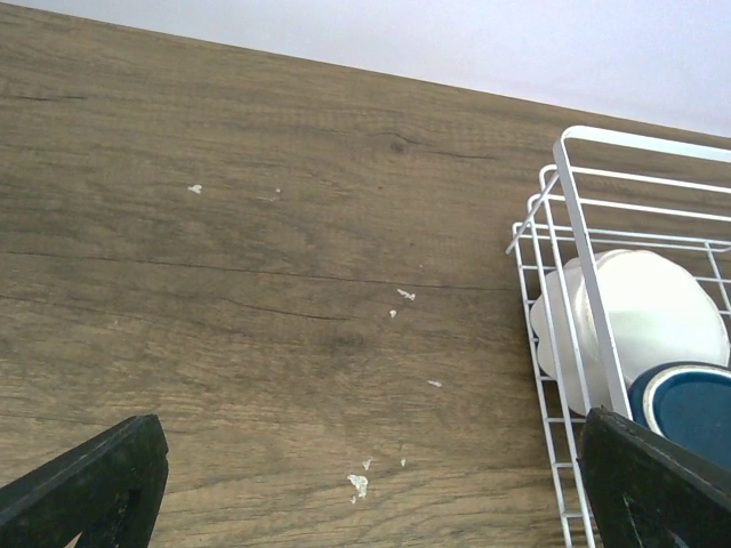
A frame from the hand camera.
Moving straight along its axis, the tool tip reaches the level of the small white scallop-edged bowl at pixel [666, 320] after 8 inches.
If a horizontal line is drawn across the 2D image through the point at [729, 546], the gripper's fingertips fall above it.
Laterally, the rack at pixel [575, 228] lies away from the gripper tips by 5 inches to the right.
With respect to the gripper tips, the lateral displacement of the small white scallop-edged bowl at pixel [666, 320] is 8 inches to the right.
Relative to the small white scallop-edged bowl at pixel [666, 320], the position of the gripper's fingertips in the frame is lower.
